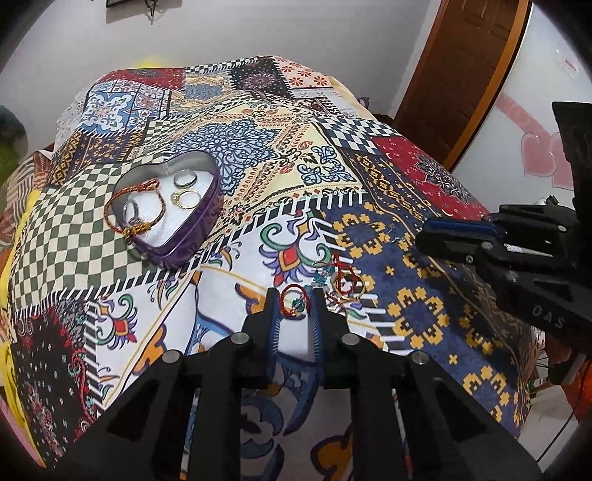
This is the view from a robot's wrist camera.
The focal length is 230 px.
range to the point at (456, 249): 10.5 centimetres
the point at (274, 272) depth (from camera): 13.2 centimetres
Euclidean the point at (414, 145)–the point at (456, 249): 28.4 centimetres
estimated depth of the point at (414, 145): 31.6 centimetres
